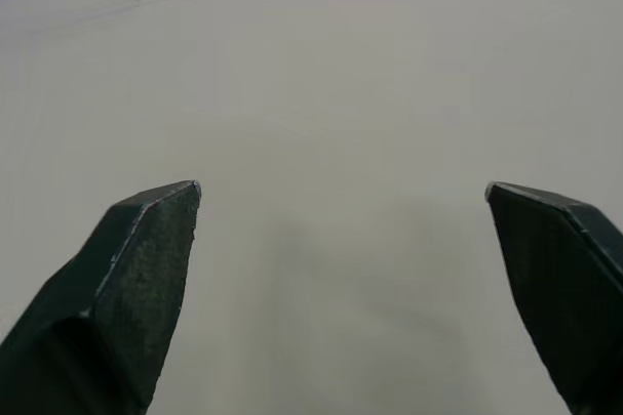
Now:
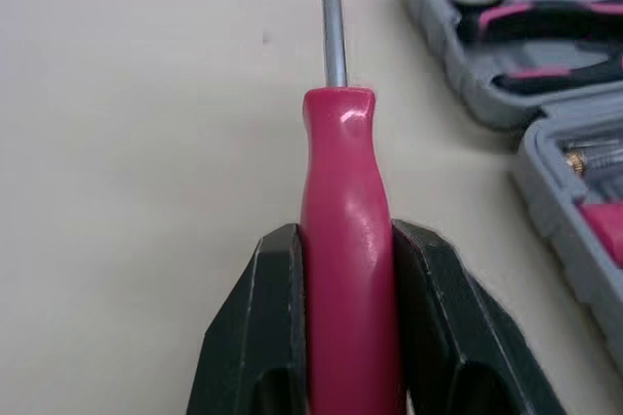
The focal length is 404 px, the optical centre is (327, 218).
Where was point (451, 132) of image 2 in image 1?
out of view
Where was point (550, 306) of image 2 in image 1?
out of view
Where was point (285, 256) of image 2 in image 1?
on the gripper
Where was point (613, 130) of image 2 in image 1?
out of view
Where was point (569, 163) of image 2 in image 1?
out of view
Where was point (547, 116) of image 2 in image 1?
out of view
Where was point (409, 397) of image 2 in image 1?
on the gripper
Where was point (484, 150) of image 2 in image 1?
out of view
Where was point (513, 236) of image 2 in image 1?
out of view
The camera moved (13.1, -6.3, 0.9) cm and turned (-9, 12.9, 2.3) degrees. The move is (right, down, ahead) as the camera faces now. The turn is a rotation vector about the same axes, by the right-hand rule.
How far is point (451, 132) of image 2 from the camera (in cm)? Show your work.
Same point in image 1: out of view, so can't triangulate
Depth by eye ≈ 17.8 cm
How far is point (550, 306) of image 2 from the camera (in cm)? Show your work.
Same point in image 1: out of view, so can't triangulate
Depth by eye ≈ 13.7 cm
